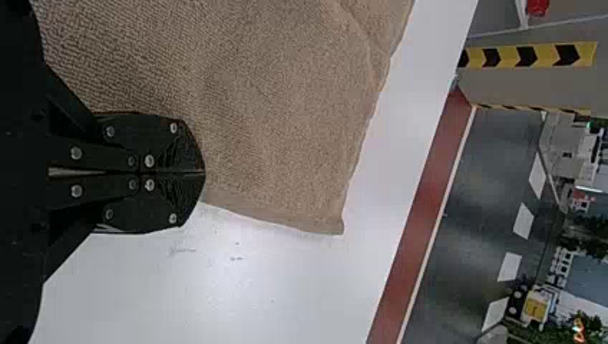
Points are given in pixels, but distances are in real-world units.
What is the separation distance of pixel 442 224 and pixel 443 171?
0.58 m

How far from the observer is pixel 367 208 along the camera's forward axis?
36.7 centimetres

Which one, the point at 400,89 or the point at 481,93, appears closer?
the point at 400,89

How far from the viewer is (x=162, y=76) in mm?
177

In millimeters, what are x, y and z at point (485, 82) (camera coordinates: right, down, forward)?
(1283, -642, 2245)

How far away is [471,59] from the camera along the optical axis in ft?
6.75

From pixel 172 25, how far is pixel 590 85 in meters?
2.48

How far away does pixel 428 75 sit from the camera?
1.327ft

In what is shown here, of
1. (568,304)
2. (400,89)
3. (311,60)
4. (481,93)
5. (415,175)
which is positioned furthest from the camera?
(568,304)

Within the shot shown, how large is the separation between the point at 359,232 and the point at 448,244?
125.72 inches

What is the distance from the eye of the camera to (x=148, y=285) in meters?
0.20

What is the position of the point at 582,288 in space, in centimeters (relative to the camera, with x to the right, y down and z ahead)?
(987.0, 425.7, 1112.8)

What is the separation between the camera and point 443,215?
2.89 metres

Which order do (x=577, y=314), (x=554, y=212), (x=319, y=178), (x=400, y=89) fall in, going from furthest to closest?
(x=554, y=212) → (x=577, y=314) → (x=400, y=89) → (x=319, y=178)

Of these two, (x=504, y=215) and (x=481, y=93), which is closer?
(x=481, y=93)

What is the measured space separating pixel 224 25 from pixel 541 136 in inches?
269.08

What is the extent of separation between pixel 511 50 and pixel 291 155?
2.17m

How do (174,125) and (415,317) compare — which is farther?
(415,317)

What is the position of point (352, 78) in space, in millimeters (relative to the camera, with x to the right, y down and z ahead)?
(40, -85, 285)

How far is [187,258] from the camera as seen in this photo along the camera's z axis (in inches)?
8.52

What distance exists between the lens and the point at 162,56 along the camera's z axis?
0.574 feet

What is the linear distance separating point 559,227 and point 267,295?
47.903 ft

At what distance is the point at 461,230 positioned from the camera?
3.39m
